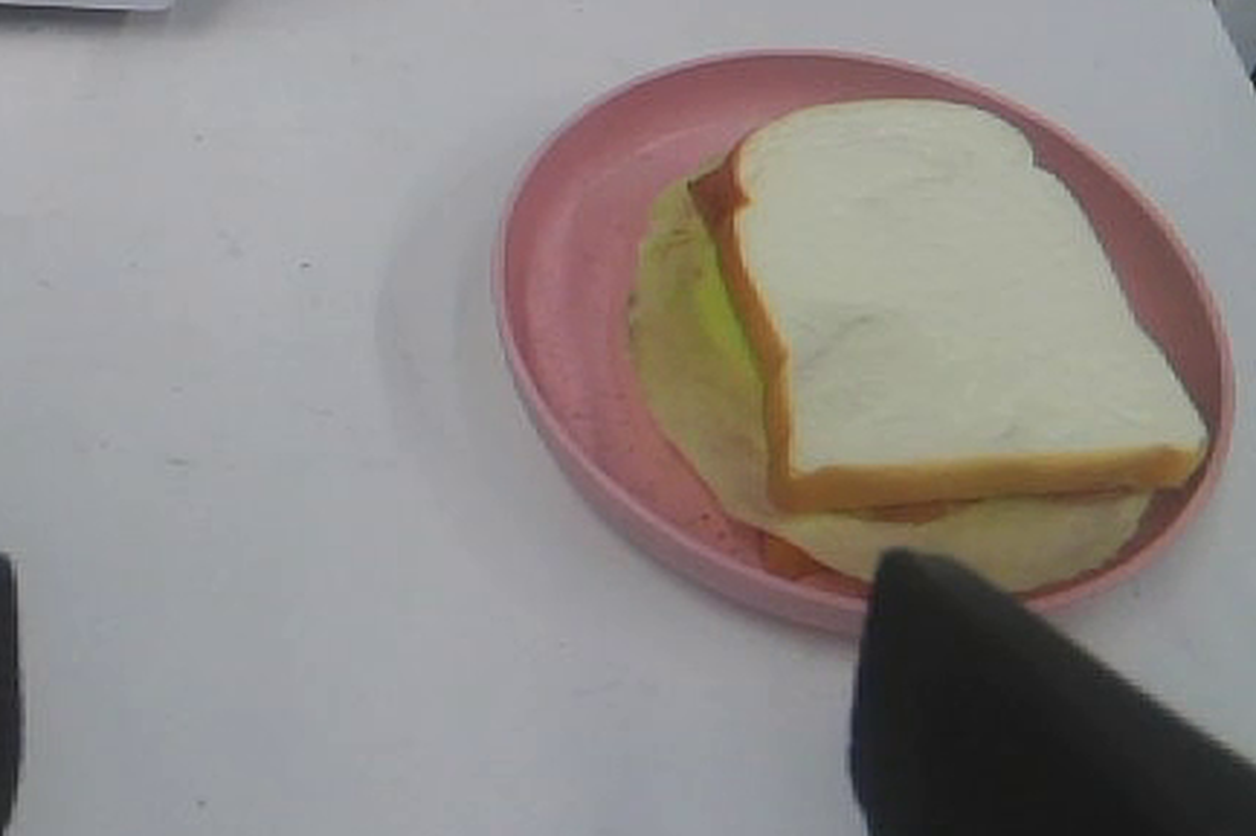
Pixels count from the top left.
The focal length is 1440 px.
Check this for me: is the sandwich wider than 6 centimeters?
yes
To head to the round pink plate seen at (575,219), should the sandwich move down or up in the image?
up
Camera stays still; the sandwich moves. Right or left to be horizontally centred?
left
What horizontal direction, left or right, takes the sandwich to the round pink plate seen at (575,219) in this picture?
left
